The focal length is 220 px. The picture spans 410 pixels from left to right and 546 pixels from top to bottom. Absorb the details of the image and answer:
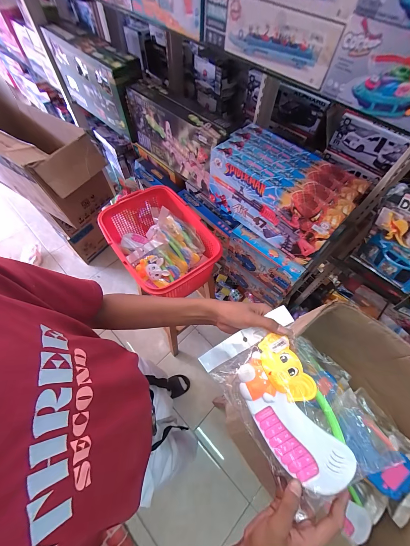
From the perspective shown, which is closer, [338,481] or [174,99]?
[338,481]

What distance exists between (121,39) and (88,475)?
5.639 ft

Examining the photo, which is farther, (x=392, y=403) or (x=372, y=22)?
(x=392, y=403)

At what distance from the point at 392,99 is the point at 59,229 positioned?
1.518 meters

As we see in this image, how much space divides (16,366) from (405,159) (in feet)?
2.934

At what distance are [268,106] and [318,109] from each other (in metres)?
0.159

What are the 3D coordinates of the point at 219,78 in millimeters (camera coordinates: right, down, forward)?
(57, -738, 845)

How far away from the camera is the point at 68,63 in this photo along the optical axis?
0.920m

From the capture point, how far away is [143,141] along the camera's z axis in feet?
2.997

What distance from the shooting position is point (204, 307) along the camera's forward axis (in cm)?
38.8

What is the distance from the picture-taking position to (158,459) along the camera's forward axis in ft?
1.508

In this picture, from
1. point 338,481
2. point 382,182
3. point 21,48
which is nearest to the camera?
point 338,481

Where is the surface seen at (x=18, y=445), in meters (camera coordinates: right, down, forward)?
(-0.146, 0.135, 0.173)

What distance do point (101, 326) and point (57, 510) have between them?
0.918 ft

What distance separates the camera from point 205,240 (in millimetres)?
783

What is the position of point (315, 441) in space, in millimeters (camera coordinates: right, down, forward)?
(149, 227, 300)

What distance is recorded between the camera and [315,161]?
626 mm

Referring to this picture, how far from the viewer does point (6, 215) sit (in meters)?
1.729

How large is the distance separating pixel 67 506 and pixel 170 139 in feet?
2.962

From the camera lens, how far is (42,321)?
24.6 centimetres

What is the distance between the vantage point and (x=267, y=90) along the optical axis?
27.77 inches

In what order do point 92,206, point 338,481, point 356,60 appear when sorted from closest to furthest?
point 338,481 < point 356,60 < point 92,206

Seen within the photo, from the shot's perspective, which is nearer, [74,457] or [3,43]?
[74,457]
